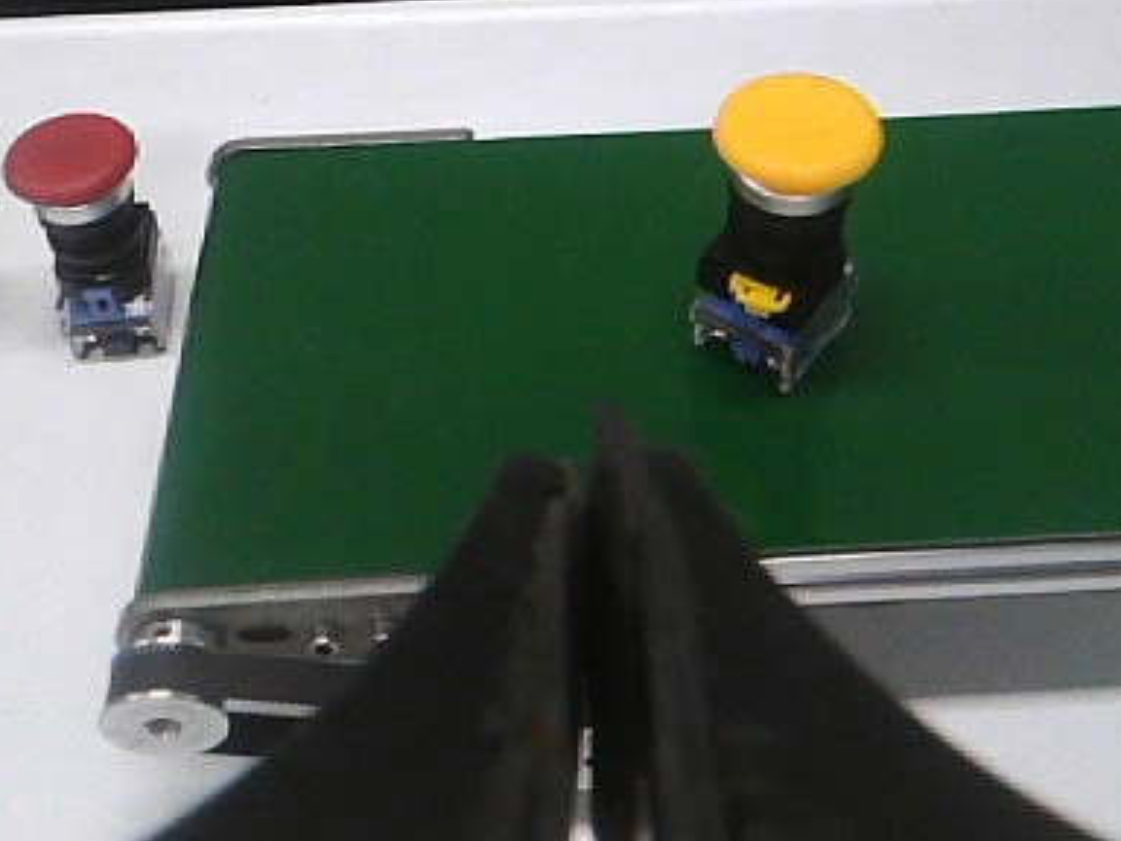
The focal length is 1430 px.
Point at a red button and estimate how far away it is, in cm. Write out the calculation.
Position in the image: (68, 162)
Opposite edges: (7, 160), (135, 160)
Apparent span = 135 - 7 = 128 px
Real span ≈ 3.7 cm
Distance = focal length × real span / apparent span = 1430 × 3.7 / 128 = 41.3 cm
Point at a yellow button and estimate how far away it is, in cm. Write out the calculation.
Position in the image: (795, 132)
Opposite edges: (713, 134), (883, 134)
Apparent span = 883 - 713 = 170 px
Real span ≈ 3.8 cm
Distance = focal length × real span / apparent span = 1430 × 3.8 / 170 = 32.0 cm
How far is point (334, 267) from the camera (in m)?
0.40
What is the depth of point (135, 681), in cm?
30.9
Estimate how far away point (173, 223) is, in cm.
50.9
